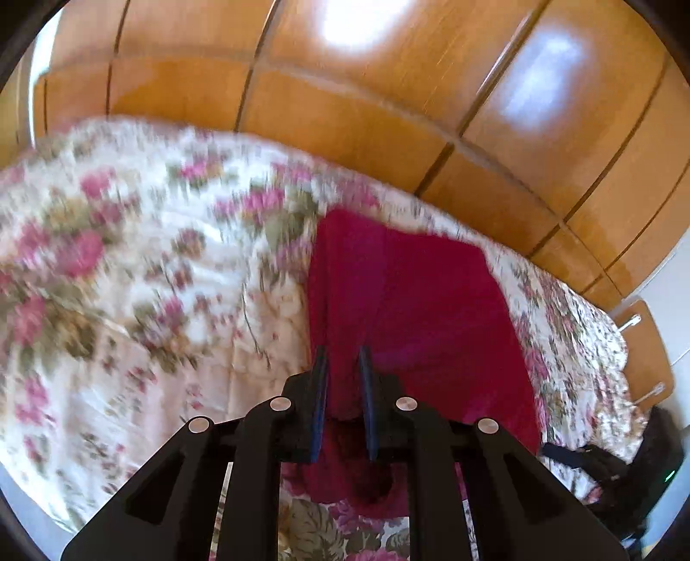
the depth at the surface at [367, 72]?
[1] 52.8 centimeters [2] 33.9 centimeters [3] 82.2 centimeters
[2]

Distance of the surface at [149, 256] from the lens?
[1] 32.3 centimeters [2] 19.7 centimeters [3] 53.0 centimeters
[2]

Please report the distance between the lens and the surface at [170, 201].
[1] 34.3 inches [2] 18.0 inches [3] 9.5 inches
[3]

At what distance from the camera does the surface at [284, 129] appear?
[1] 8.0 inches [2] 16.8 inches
[2]

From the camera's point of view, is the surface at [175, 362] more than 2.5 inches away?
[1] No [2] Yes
[2]

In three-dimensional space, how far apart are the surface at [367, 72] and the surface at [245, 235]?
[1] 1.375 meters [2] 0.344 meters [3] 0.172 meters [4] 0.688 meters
[2]

